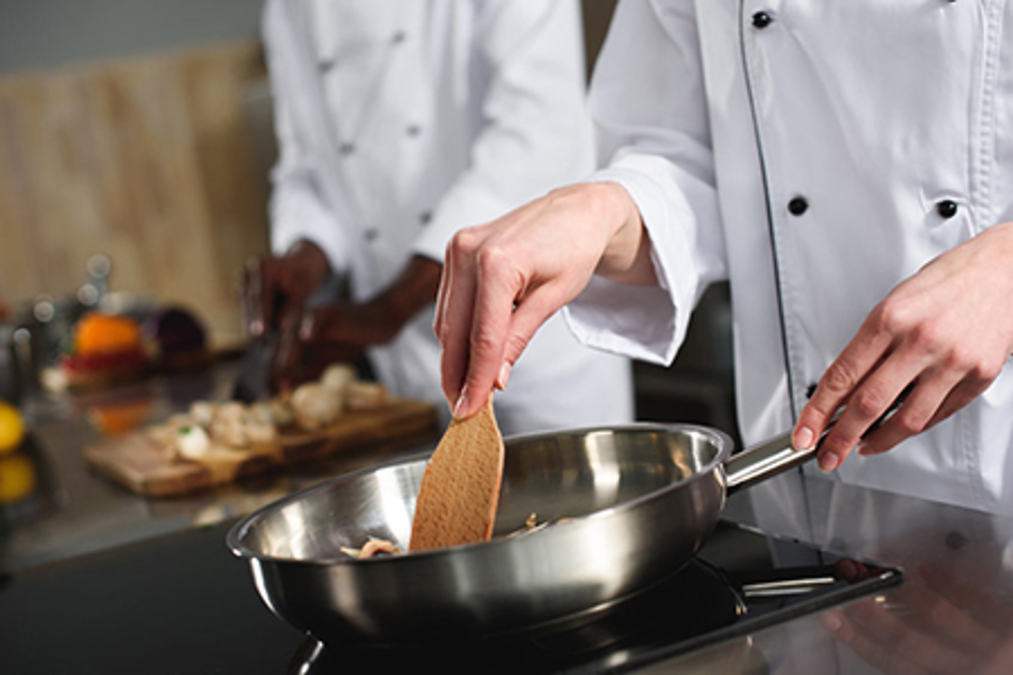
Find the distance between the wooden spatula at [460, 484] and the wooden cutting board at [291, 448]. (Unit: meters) Roughly 0.61 m in a straight line.
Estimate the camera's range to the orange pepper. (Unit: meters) Estimated at 2.22 m.
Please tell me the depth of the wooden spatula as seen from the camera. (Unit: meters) That's 0.87 m.
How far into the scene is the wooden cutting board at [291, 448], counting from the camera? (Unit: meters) About 1.46 m from the camera.
